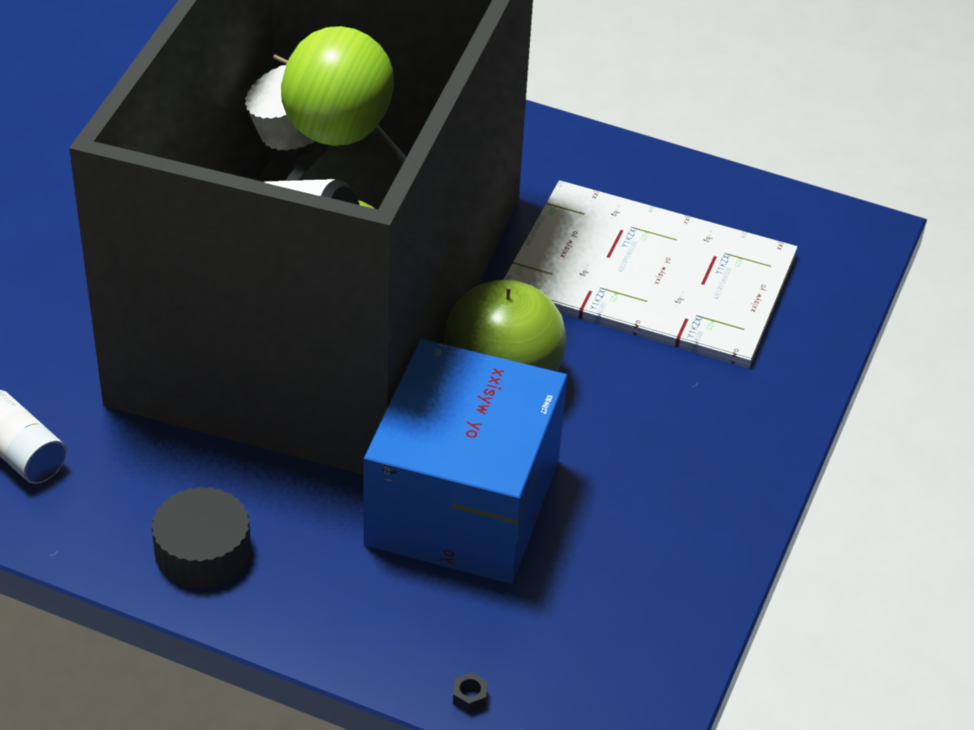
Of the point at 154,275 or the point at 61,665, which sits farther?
the point at 61,665

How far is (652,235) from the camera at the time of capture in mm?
1476

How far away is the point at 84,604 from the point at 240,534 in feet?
0.342

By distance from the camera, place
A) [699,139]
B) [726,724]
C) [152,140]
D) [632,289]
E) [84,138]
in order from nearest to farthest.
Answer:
[84,138], [152,140], [632,289], [726,724], [699,139]

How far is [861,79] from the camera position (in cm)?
313.1

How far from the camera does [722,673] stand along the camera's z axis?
1.212 meters

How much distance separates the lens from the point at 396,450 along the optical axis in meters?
1.217

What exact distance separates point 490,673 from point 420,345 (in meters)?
0.216

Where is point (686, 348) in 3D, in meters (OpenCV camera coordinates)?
(0.139, -0.012, 1.406)

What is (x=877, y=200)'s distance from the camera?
9.598ft

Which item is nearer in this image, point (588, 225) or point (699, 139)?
point (588, 225)

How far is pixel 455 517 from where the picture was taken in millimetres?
1224

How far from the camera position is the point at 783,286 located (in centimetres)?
145.8

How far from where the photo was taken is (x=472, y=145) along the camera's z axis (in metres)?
1.314

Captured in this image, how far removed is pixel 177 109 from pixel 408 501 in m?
0.306

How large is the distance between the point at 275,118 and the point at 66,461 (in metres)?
0.275

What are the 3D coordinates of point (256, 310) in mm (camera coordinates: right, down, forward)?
(-141, -34, 1236)
